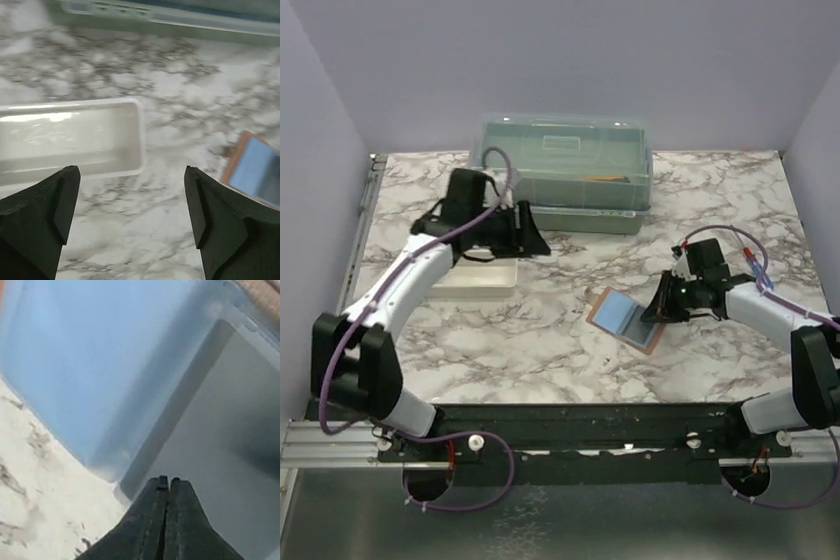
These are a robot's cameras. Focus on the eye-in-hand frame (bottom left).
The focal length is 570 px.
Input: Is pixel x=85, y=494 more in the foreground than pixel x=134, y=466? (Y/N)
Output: N
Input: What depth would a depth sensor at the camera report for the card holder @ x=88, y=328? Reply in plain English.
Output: I'd say 18.1 centimetres.
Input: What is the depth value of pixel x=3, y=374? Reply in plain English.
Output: Approximately 22.2 centimetres.
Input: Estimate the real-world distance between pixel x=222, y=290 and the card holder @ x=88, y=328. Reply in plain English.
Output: Straight line: 5.1 centimetres.
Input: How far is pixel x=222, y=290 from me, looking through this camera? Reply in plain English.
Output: It's about 14.7 centimetres away.
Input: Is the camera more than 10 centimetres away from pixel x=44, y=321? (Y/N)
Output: Y
